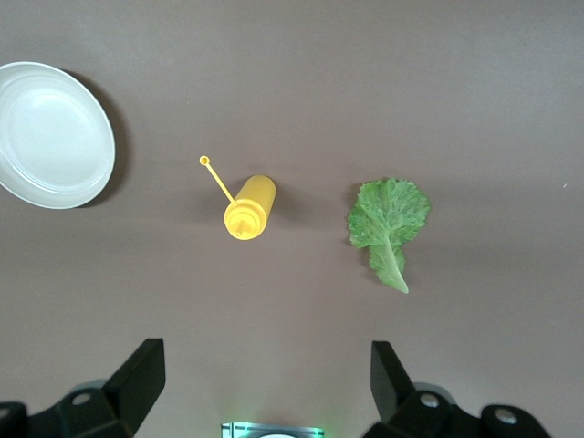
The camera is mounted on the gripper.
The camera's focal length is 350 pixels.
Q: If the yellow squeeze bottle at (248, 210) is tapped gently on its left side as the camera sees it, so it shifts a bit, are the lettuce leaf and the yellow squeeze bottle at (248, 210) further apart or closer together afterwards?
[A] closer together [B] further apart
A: [A] closer together
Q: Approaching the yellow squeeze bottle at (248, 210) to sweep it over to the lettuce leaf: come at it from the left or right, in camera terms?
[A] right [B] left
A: [B] left
